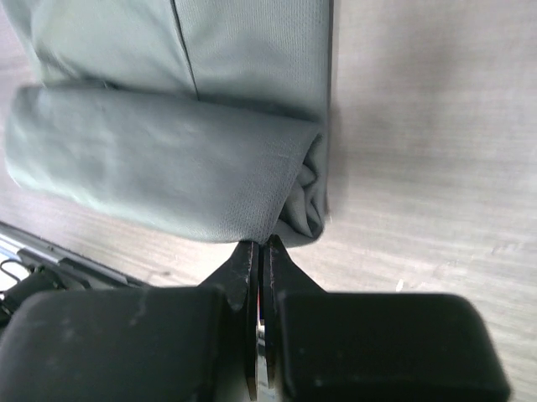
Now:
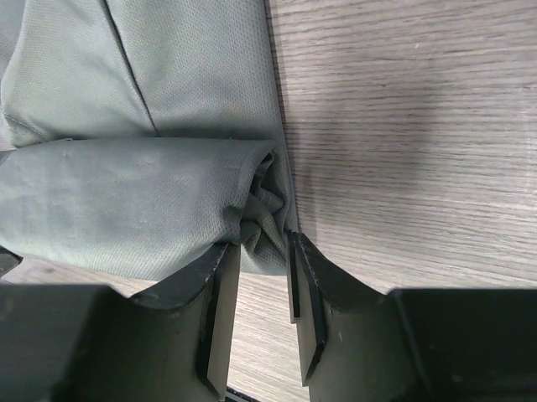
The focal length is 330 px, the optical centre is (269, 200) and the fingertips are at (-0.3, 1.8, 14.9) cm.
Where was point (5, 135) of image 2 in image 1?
[30, 63]
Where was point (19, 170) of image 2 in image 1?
[50, 112]
